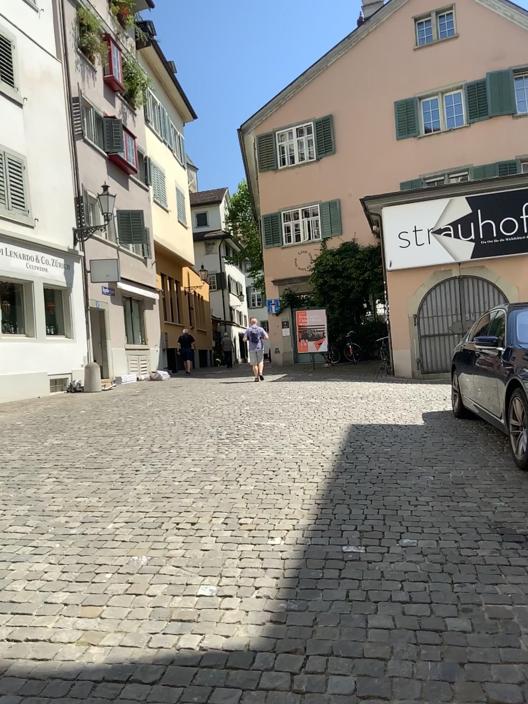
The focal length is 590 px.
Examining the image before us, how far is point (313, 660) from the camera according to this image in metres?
2.22

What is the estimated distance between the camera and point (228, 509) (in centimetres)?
407

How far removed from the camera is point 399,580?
9.28 ft

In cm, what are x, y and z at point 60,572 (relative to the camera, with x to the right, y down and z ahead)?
(-110, 119, 316)

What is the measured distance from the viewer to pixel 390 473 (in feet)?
15.6

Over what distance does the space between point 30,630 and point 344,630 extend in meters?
1.35

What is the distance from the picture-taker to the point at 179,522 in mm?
3814

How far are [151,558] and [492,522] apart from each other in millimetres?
2027

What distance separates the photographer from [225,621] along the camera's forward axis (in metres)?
2.52

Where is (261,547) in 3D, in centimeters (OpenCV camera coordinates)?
(-2, 112, 332)

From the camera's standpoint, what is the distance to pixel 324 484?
15.0 feet

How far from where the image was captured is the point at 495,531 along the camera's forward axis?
341 centimetres

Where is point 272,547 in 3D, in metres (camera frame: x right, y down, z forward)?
(0.04, 1.11, 3.31)

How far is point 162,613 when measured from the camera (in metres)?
2.61
